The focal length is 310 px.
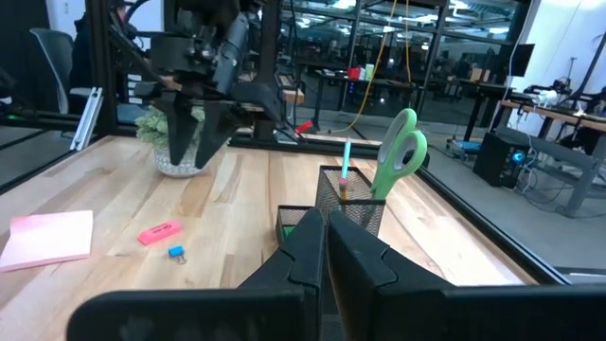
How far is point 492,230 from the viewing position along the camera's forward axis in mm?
483

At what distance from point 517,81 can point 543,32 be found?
668 millimetres

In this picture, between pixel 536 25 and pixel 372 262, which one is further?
pixel 536 25

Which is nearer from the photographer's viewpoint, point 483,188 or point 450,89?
point 483,188

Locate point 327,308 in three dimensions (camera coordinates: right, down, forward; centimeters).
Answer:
(2.5, 13.8, 30.2)

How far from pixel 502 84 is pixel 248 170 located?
3.94 m

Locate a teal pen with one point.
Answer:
(346, 157)

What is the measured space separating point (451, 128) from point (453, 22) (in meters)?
1.46

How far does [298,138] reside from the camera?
0.79 meters

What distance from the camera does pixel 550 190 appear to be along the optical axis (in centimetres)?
312.4

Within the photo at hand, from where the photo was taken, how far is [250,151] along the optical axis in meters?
0.72

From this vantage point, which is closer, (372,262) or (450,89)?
(372,262)

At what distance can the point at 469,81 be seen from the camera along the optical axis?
11.813ft

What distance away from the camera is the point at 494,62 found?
3.55 m

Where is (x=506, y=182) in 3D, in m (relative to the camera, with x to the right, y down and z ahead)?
(2.099, 0.143, 3.136)

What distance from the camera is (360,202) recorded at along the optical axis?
1.067ft

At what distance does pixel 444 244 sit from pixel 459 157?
12.909 ft

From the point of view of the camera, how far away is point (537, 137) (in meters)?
3.23
